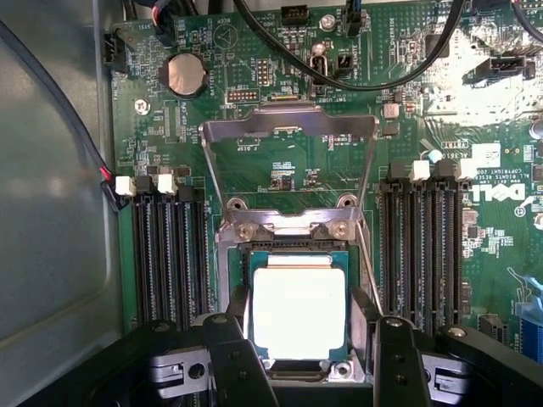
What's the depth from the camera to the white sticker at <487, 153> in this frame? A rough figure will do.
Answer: 16 cm
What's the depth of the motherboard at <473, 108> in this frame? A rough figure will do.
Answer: 16 cm
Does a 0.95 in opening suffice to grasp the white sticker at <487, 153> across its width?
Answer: yes
